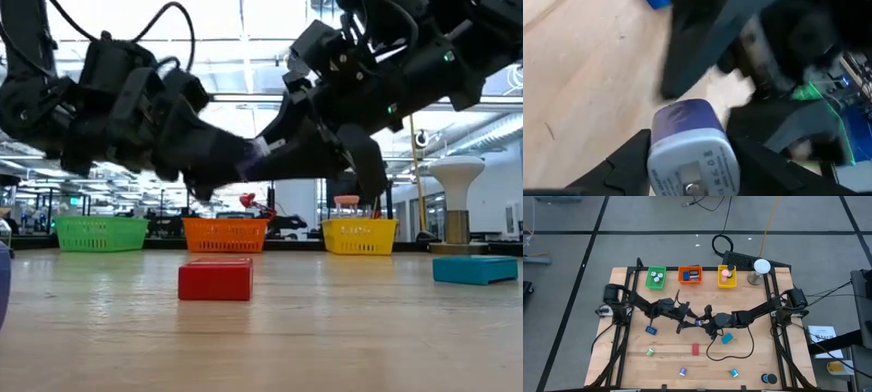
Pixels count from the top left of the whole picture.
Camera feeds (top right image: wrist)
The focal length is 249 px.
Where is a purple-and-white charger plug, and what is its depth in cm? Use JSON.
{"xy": [691, 159], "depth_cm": 8.0}
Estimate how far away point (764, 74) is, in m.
0.15
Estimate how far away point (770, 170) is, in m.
0.07
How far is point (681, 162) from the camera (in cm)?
8.0
